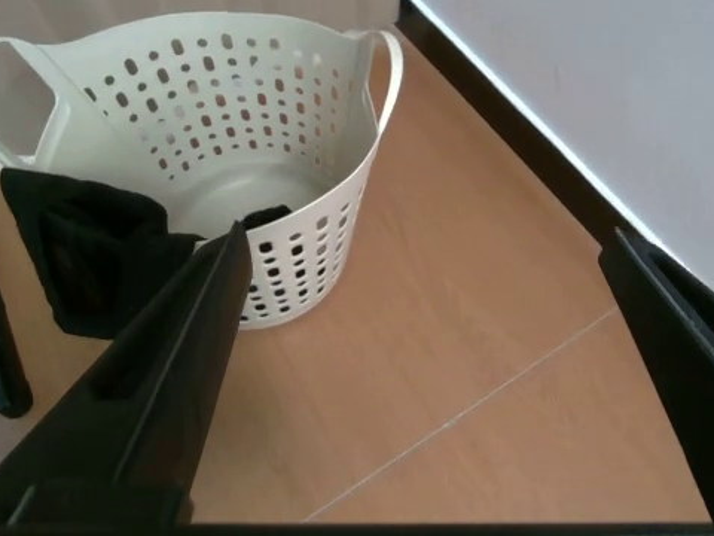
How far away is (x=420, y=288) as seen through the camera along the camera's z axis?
0.819 meters

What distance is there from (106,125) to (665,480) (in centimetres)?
94.4

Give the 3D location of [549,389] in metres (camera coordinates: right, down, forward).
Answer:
(0.301, 0.189, 0.729)

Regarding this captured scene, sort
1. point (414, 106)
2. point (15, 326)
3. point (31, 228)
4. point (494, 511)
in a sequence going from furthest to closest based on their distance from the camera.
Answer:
point (414, 106) → point (15, 326) → point (494, 511) → point (31, 228)

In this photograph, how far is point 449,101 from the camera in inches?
40.08

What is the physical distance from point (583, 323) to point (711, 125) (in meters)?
0.346

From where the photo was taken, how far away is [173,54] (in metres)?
0.707

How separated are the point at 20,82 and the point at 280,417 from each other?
27.01 inches

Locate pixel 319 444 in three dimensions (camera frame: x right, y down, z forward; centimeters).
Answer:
(-5.4, 25.9, 71.0)

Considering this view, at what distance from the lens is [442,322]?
2.590ft

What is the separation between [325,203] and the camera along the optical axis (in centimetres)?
51.1

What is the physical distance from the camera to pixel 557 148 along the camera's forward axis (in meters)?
0.865

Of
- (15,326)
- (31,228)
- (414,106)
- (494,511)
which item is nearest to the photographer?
(31,228)

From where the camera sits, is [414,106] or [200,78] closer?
[200,78]

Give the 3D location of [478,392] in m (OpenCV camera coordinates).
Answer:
(0.188, 0.192, 0.731)

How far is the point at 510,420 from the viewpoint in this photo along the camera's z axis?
70.9 centimetres

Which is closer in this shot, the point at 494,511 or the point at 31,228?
the point at 31,228

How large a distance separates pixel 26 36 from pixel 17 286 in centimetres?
40.0

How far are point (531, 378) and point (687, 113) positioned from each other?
17.27 inches

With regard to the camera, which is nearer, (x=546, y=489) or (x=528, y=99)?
(x=546, y=489)

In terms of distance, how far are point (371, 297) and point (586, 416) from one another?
385 mm

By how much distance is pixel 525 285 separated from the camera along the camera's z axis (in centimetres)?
81.5

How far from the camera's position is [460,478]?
673mm
